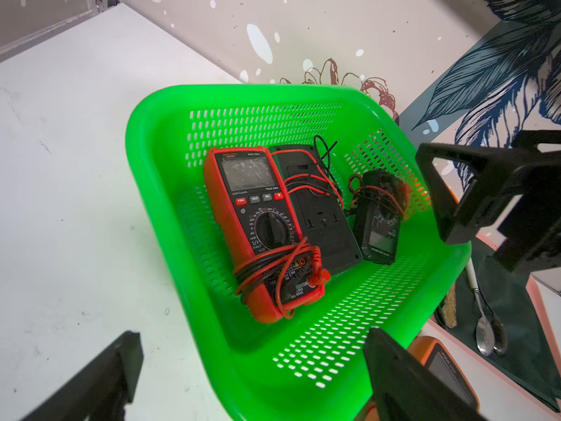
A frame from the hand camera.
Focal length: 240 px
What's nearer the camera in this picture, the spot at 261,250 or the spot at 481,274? The spot at 261,250
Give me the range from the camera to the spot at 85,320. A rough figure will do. 17 cm
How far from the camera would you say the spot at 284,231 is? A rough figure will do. 24 cm
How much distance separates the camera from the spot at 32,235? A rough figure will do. 18 cm
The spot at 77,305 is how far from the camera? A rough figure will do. 18 cm
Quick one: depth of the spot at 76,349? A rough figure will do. 17 cm
